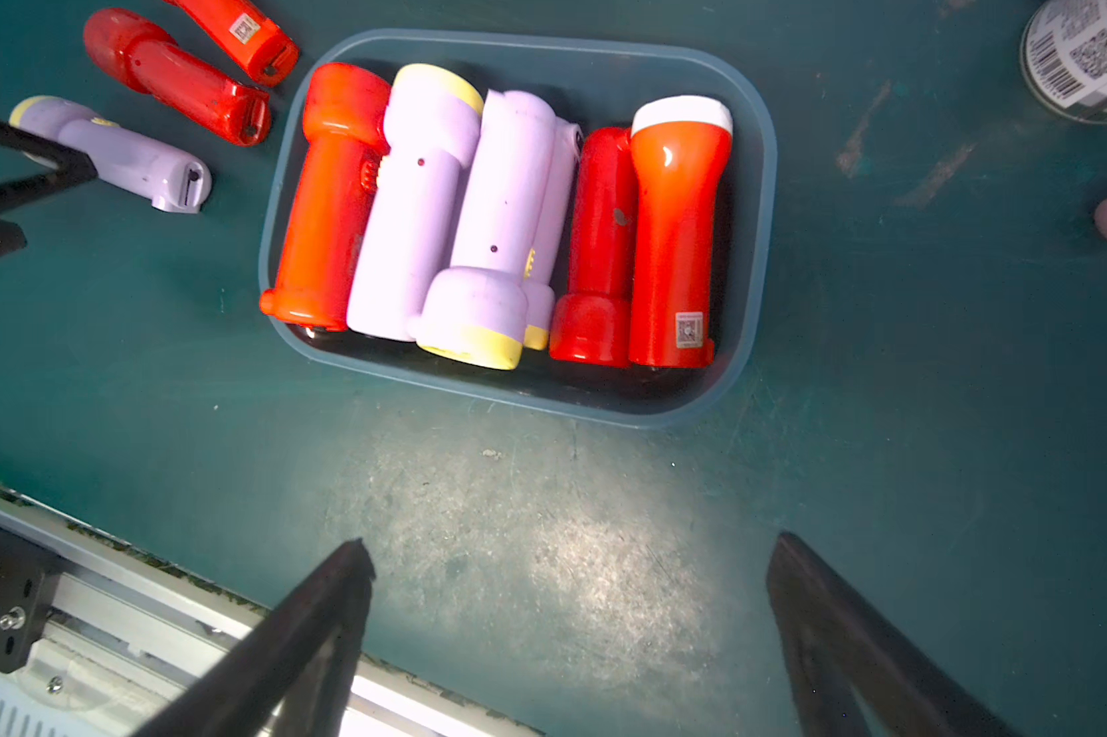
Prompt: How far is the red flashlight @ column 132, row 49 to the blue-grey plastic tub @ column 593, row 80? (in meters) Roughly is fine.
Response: 0.30 meters.

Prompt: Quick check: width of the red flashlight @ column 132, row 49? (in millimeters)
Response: 34 millimeters.

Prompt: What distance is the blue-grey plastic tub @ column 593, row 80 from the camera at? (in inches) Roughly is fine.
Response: 9 inches.

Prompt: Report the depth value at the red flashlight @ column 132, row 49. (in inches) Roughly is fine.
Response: 11 inches.

